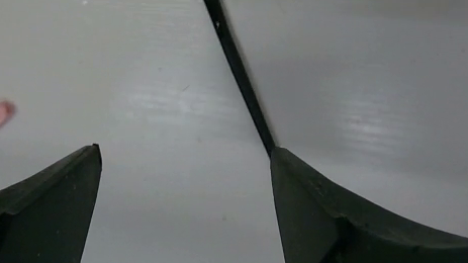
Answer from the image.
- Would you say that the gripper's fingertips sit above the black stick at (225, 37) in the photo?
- No.
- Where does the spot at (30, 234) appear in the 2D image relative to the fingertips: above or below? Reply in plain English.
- The spot at (30, 234) appears below the fingertips in the 2D image.
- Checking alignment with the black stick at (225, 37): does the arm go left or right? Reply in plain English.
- In this image, the black stick at (225, 37) sits on the gripper's right.
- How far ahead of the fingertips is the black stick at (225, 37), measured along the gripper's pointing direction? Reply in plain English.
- The forward distance from the fingertips along the gripper's axis to the black stick at (225, 37) is 3 in.
